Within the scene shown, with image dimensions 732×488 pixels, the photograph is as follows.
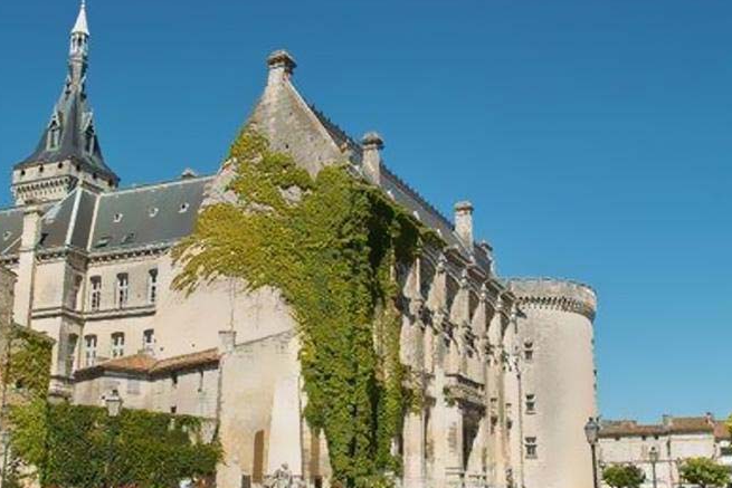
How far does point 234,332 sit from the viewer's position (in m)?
42.9

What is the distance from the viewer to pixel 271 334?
4329cm

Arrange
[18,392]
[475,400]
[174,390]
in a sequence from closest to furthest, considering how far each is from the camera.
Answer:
[18,392], [174,390], [475,400]

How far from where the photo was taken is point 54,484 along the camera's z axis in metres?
36.3

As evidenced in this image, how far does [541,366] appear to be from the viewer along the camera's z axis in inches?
2731

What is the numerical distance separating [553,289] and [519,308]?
356 centimetres

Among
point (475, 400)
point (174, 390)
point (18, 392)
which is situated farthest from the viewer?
point (475, 400)

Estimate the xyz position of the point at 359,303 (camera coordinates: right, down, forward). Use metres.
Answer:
(-0.31, 2.74, 43.62)

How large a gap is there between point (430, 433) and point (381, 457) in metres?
6.51

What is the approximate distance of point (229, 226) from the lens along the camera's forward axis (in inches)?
1857

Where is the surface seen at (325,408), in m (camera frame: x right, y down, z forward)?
(-1.74, 7.10, 40.78)

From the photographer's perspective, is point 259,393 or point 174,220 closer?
point 259,393

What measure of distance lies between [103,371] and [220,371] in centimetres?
649

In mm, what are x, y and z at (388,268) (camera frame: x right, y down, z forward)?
(1111, 1221, 46819)

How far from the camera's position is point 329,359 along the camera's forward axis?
41.5m

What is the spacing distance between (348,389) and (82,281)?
20965mm

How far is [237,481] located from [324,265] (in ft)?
34.4

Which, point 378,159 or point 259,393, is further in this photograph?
point 378,159

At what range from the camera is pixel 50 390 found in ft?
155

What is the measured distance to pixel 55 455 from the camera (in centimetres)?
3671

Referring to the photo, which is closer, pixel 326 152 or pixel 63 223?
pixel 326 152

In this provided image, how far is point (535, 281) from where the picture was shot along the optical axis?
235 feet

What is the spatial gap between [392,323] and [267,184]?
9259 mm
